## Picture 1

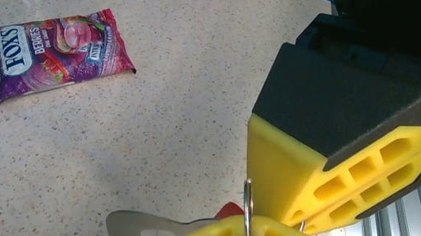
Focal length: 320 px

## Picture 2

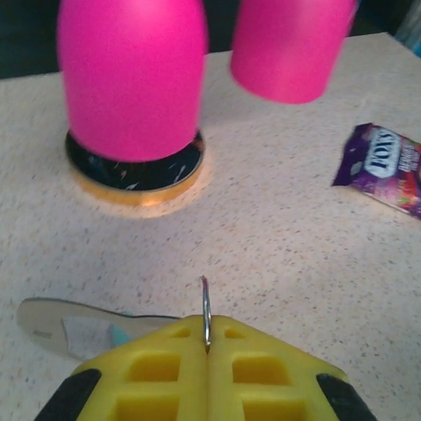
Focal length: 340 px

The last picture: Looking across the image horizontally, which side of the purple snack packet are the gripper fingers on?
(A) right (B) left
(B) left
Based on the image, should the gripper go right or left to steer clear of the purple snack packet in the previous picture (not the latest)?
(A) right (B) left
(A) right
